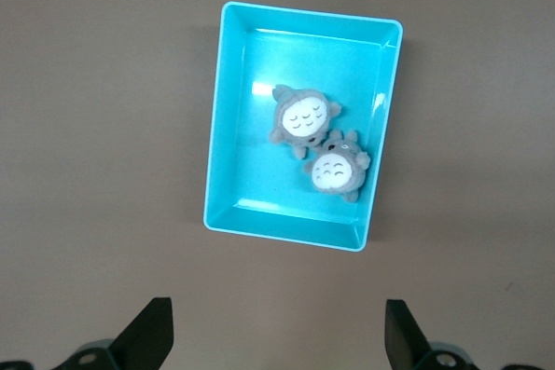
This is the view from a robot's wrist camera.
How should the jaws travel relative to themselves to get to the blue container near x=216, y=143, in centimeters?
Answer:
left 11.7; up 9.0; forward 38.5
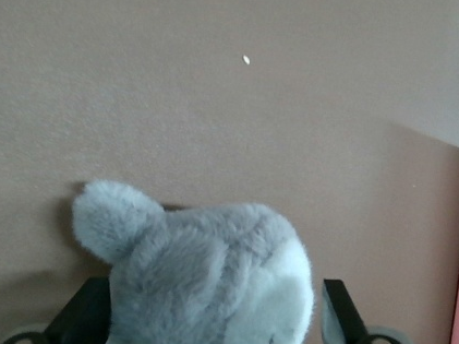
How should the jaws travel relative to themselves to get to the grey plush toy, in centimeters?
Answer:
left 0.1; up 1.9; back 2.3
